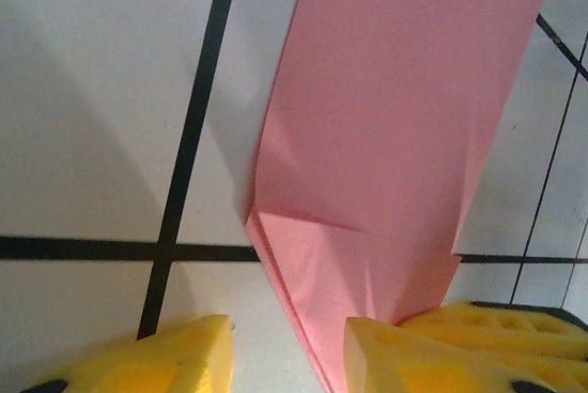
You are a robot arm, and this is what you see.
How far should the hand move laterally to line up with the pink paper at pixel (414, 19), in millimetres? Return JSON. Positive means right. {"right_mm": 35}
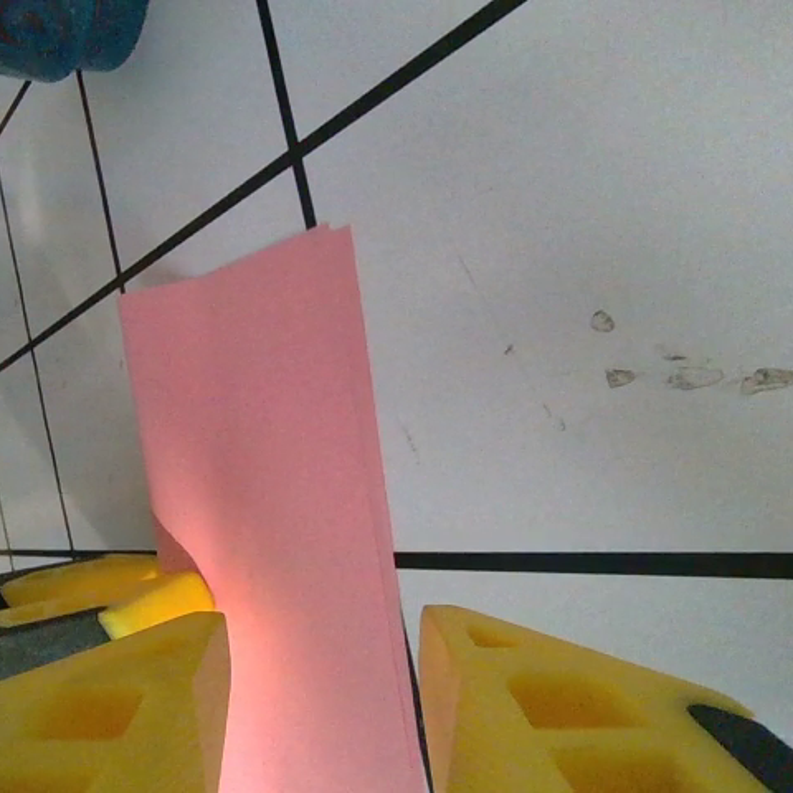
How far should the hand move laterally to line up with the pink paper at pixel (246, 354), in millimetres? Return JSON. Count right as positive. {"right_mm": -19}
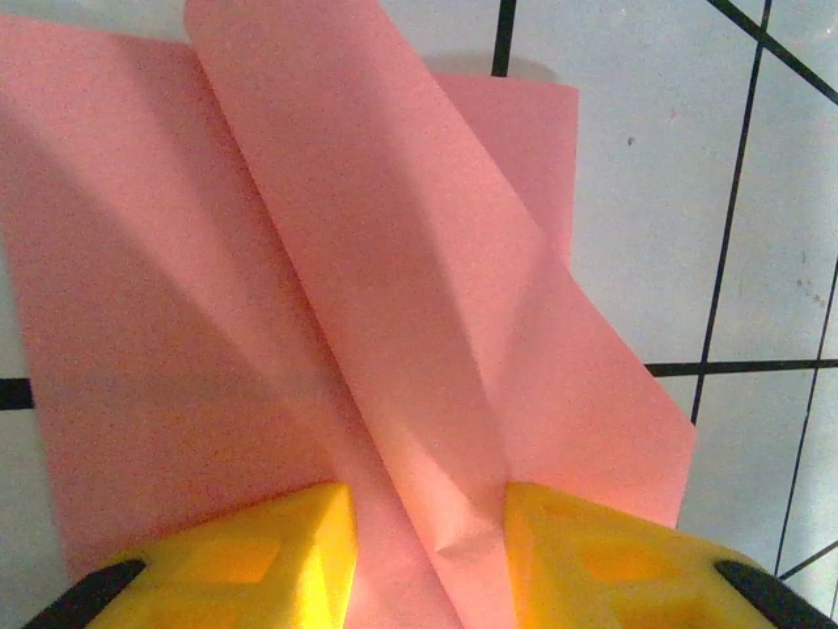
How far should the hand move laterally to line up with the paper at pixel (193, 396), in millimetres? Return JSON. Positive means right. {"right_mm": -34}
